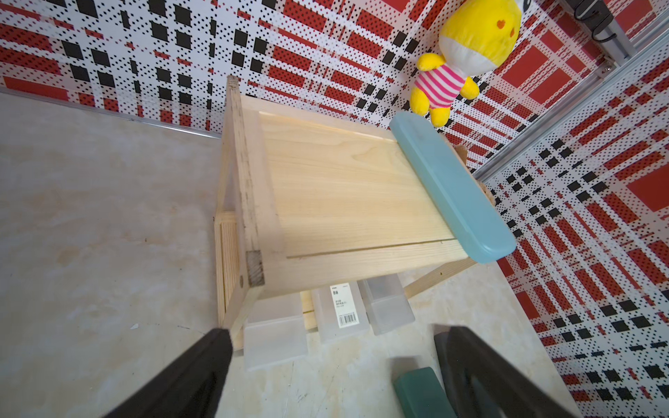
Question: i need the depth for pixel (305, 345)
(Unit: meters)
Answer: approx. 0.291 m

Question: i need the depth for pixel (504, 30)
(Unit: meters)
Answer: approx. 0.344 m

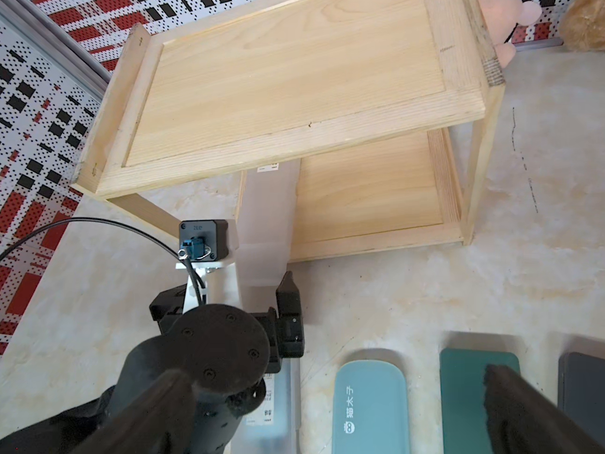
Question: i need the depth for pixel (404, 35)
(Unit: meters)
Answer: approx. 0.231 m

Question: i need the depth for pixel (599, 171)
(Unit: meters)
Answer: approx. 0.332 m

